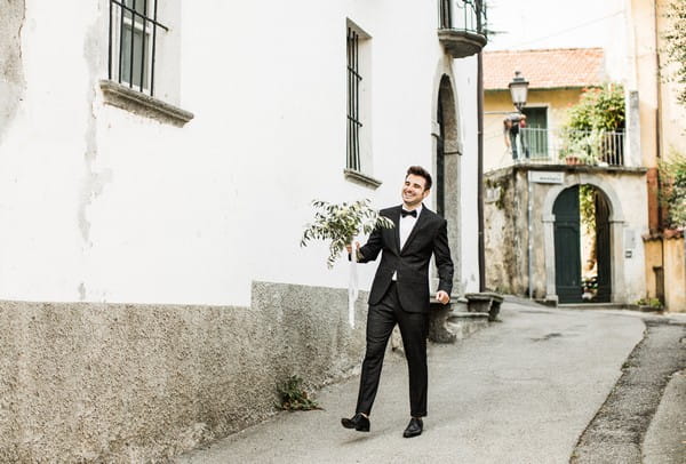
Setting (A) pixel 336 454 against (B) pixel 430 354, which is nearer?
(A) pixel 336 454

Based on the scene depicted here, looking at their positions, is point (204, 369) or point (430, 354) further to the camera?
point (430, 354)

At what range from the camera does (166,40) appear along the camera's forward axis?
6.57 metres

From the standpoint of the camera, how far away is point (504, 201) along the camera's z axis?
24.6m

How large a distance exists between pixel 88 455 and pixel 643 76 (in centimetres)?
2177

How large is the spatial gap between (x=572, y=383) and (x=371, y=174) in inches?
127

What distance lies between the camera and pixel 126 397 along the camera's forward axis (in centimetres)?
569

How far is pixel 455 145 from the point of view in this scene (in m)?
14.6

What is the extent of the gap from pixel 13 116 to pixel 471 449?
3612 mm

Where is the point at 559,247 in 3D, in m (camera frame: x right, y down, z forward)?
(5.56, 0.40, 24.16)

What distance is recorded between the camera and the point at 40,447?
4926 millimetres

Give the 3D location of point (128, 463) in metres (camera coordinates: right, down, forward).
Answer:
(-1.31, 1.41, 5.73)

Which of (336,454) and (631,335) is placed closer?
(336,454)

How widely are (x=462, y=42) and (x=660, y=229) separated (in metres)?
12.7

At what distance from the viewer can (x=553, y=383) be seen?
8773 millimetres

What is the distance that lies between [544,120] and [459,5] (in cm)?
1587

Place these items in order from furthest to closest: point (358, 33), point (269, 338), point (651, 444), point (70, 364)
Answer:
point (358, 33) > point (269, 338) > point (651, 444) > point (70, 364)

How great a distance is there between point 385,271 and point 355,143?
3.68m

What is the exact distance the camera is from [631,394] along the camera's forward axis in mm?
8031

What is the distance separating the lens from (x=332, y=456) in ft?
20.8

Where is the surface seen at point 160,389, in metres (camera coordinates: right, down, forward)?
(-1.18, 1.02, 6.07)

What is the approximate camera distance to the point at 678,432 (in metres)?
6.51

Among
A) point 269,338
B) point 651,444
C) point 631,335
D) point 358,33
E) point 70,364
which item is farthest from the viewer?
point 631,335
